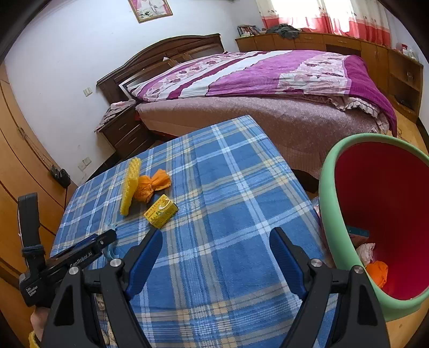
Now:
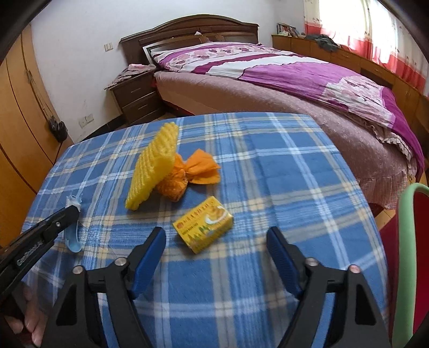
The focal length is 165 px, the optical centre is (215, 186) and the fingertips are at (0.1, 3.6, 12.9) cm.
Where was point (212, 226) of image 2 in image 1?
[162, 210]
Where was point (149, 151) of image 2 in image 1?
[127, 178]
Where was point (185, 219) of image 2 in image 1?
[149, 210]
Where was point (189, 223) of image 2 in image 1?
[151, 212]
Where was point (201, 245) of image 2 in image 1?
[158, 222]
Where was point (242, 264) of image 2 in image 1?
[183, 230]
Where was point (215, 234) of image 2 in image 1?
[165, 214]
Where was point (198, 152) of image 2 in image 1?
[158, 171]
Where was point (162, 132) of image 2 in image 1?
[130, 165]
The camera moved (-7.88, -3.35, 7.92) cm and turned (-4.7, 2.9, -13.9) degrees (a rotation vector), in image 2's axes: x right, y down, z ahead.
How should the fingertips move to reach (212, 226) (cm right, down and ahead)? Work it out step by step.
Match in image 1: (162, 210)
Lens distortion: small
Corrected for the turn = (162, 210) rotated by (4.7, -2.9, 13.9) degrees = (150, 182)
Shift in x = 150 - 212 = -62 px
Pixels from centre = 150 - 215 = -65 px
Depth = (focal length × move right - pixels from centre × move ahead) / shift = (165 × (-7.88) - (-65) × 7.92) / (-62) = (-1300.2 - (-514.8)) / (-62) = -785.4 / (-62) = 12.7 cm
Right of the camera = (x - centre x) × depth / focal length = (212 - 215) × 12.7 / 165 = -0.2 cm
Down from the camera = (y - centre y) × depth / focal length = (226 - 186) × 12.7 / 165 = 3.1 cm
Offset = (right, down, depth) - fingertips = (-0.2, 3.1, 12.7) - (0.1, 3.6, 12.9) = (-0.3, -0.5, -0.2) cm
If I closed now, would that point be between the fingertips? yes
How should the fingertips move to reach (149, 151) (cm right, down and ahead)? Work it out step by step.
Match in image 1: (127, 178)
Lens distortion: too large to triangulate
Estimated depth ≈ 14.1 cm
Right of the camera ≈ -6.1 cm
Down from the camera ≈ -3.2 cm
Offset = (right, down, depth) - fingertips = (-6.1, -3.2, 14.1) - (0.1, 3.6, 12.9) = (-6.2, -6.8, 1.2) cm
If I closed now, would that point be between the fingertips? no
